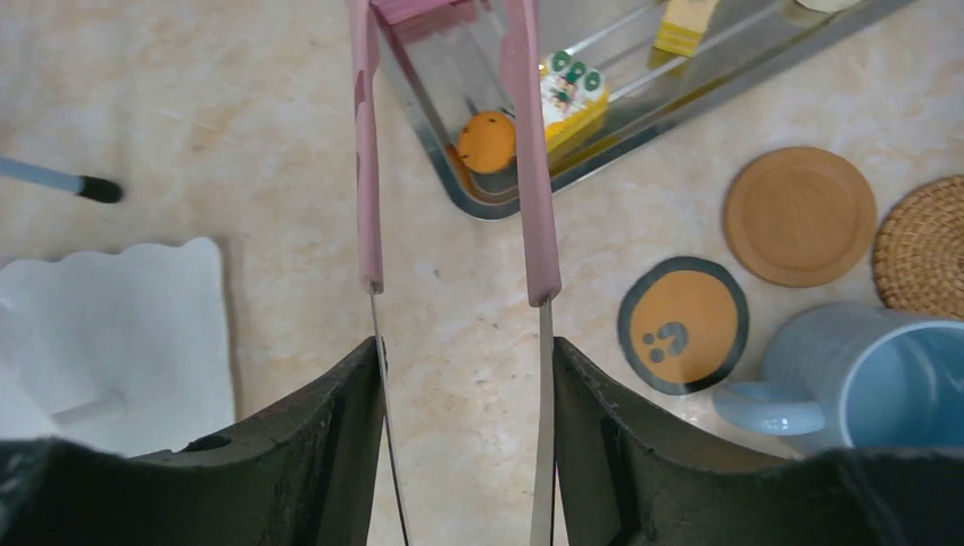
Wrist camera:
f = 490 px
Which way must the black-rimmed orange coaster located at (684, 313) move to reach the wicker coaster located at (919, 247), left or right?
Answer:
right
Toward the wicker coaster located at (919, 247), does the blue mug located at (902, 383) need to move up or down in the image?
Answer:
up
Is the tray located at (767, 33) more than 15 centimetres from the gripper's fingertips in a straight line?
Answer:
Yes.
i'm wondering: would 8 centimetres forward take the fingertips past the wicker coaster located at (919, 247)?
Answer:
No.
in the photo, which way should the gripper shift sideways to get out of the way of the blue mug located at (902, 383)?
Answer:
left
